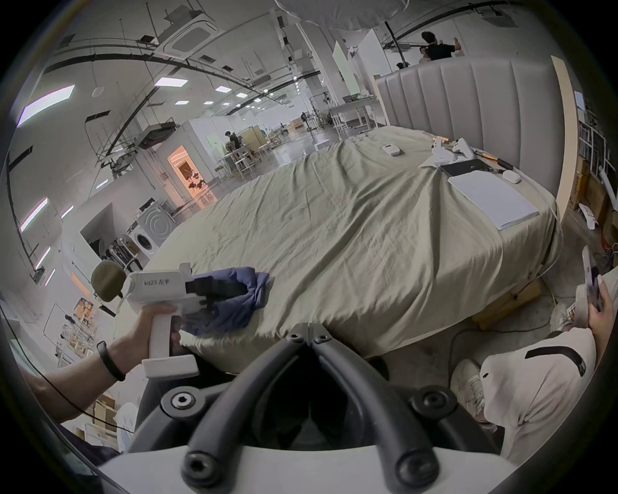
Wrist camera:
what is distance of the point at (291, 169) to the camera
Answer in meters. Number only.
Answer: 0.940
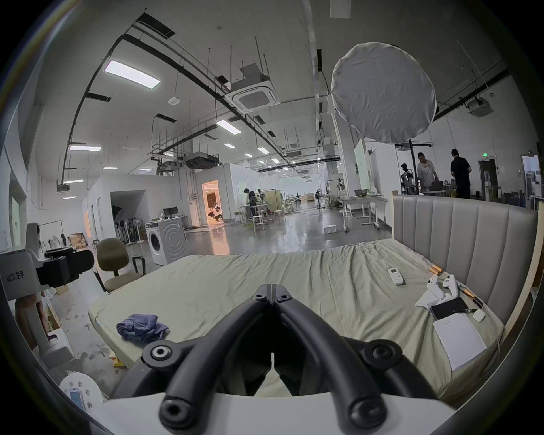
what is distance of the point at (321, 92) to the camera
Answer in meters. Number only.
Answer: 4.767
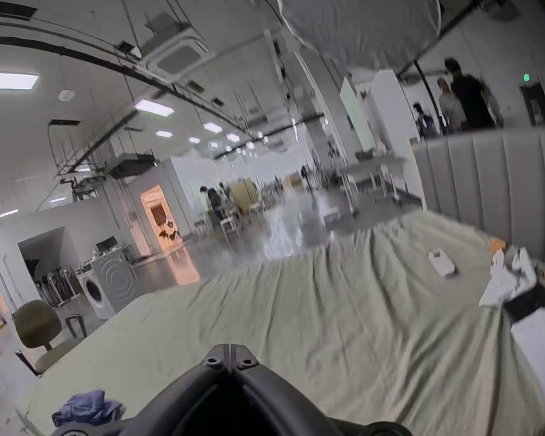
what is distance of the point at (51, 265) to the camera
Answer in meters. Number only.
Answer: 4.701
